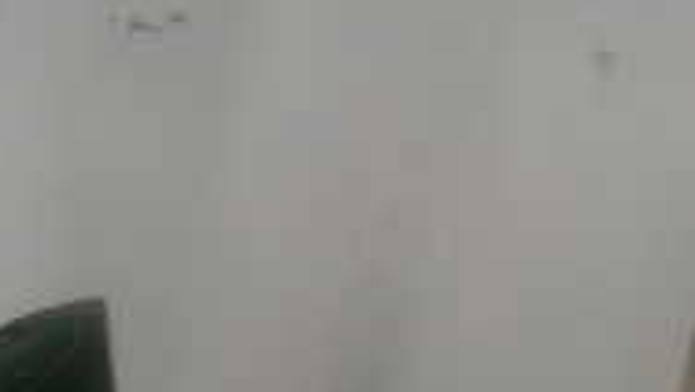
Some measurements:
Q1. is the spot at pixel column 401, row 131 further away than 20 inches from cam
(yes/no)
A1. No

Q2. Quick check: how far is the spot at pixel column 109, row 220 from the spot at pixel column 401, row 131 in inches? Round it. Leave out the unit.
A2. 3

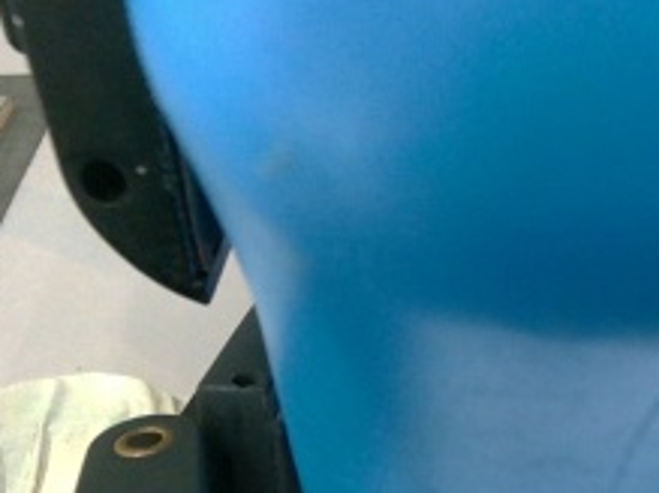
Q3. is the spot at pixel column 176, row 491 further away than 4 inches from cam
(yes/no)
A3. No

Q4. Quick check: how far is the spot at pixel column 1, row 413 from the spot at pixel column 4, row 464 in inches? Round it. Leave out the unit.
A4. 1

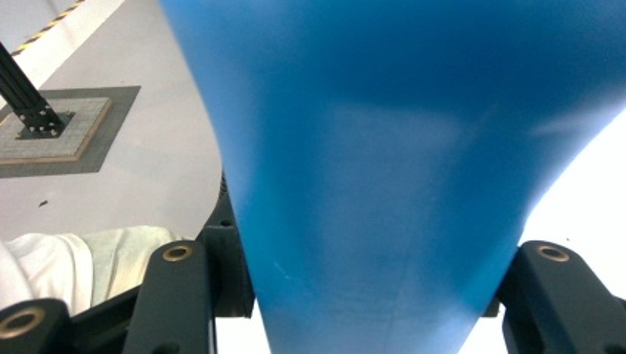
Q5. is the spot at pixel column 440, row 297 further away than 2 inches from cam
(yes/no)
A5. Yes

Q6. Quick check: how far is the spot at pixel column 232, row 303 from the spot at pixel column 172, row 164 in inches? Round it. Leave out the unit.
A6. 26

